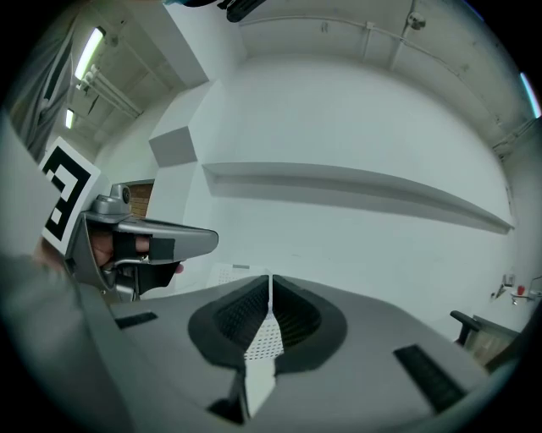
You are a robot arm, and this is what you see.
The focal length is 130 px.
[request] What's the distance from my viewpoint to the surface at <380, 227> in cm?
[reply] 59.1 cm
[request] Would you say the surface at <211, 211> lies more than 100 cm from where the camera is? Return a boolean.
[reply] false
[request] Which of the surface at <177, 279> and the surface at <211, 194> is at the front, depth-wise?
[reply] the surface at <177, 279>
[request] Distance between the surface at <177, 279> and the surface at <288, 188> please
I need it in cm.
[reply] 79.2 cm
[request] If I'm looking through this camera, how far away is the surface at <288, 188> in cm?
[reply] 71.7 cm
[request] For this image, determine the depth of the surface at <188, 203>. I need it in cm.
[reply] 61.2 cm
